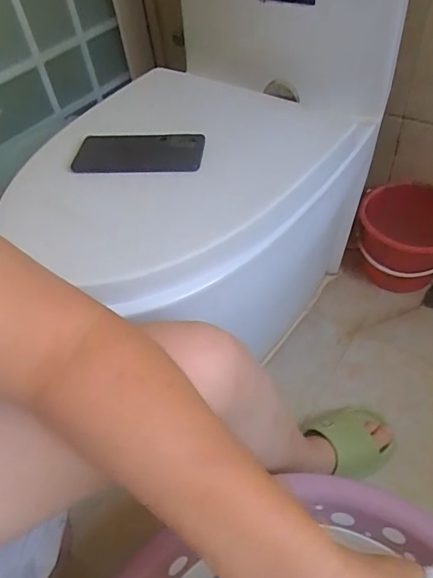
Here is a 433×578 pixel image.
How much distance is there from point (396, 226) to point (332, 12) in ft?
1.447

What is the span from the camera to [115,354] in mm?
287

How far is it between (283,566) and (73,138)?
57.9 cm

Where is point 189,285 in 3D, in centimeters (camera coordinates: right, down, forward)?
(-2.8, -0.4, 49.3)

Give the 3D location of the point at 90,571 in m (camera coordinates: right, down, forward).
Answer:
(-0.184, 0.414, 0.672)

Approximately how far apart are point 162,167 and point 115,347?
338 millimetres

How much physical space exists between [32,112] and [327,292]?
2.433ft

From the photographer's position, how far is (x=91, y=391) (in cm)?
27.0

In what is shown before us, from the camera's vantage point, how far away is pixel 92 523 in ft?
2.470

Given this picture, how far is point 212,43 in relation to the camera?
0.909 m

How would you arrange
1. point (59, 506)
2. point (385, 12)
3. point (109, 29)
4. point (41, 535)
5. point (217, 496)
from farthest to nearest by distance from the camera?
point (109, 29) > point (385, 12) > point (41, 535) > point (59, 506) > point (217, 496)

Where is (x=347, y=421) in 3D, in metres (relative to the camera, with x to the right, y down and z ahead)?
(0.219, 0.221, 0.742)

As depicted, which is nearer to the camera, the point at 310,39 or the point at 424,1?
the point at 424,1

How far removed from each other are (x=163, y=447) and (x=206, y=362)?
0.110 metres

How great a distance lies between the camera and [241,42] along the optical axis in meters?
0.839

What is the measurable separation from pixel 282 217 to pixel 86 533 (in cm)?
59.8

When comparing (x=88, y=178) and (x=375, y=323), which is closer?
(x=88, y=178)

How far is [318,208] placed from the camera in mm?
604

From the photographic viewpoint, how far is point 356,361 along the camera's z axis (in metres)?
0.871

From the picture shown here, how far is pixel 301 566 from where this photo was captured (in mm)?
226

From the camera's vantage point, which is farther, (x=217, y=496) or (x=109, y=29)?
(x=109, y=29)

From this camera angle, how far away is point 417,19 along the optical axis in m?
0.761

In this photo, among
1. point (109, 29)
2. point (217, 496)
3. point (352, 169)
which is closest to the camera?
point (217, 496)
